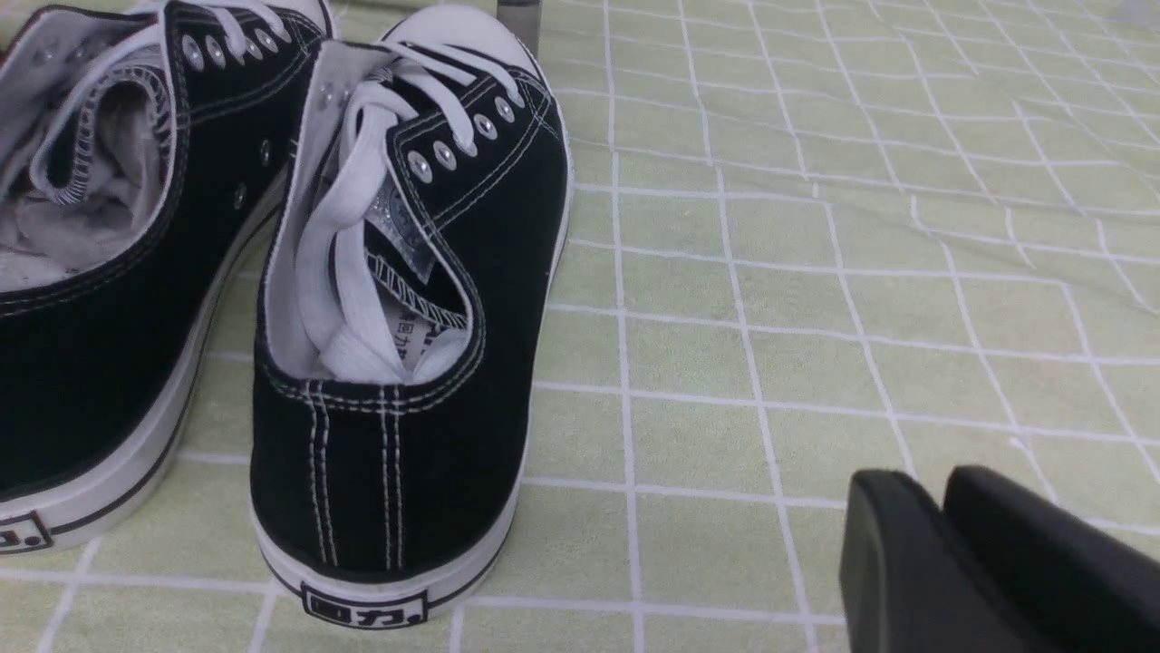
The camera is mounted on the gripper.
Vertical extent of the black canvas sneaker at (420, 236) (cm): 8
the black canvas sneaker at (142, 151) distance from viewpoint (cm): 22
